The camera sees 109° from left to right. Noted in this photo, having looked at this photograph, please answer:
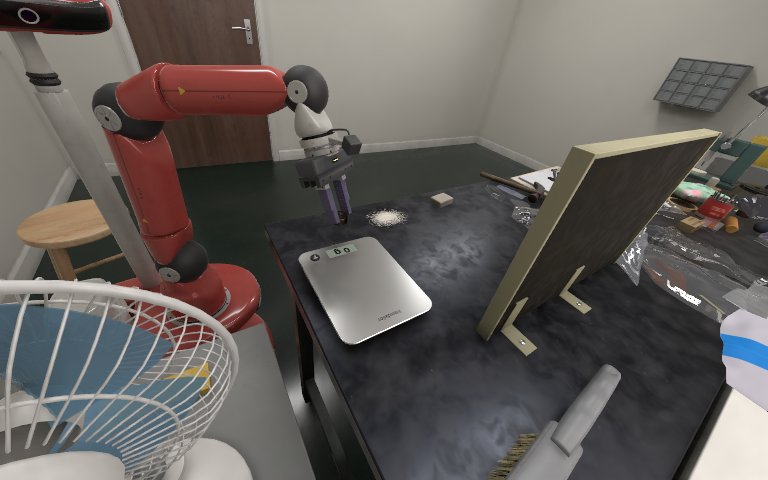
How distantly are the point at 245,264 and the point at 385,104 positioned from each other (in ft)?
7.506

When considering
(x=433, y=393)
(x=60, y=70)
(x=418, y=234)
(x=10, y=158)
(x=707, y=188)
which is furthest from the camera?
(x=60, y=70)

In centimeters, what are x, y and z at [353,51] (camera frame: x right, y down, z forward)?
(-27.7, -171.4, 252.9)

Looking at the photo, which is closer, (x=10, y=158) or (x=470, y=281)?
(x=470, y=281)

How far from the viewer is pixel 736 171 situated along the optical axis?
1230 millimetres

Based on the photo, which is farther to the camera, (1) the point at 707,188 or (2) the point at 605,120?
(2) the point at 605,120

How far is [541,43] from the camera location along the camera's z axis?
3.067 metres

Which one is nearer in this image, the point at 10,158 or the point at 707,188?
the point at 707,188

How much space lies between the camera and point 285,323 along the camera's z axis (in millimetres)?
1283

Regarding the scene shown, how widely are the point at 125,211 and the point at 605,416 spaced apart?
3.585ft

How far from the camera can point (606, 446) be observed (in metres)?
0.343

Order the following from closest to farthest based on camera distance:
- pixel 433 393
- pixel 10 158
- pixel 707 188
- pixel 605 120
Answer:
pixel 433 393
pixel 707 188
pixel 10 158
pixel 605 120

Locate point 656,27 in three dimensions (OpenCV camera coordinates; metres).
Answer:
(2.273, -1.773, 2.320)

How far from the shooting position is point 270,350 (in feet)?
1.789

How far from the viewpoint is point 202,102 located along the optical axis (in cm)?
46.2

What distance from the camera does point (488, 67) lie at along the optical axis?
3438 millimetres

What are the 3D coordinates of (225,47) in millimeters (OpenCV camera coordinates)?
(-1173, -1424, 2057)

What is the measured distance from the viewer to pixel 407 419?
0.340 m

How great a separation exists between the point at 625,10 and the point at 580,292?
332.8 cm

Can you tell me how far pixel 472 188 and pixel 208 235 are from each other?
5.214 ft

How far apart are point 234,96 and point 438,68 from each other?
3.230m

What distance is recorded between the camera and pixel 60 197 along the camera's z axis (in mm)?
1738

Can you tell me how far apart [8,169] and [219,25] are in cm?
148.8
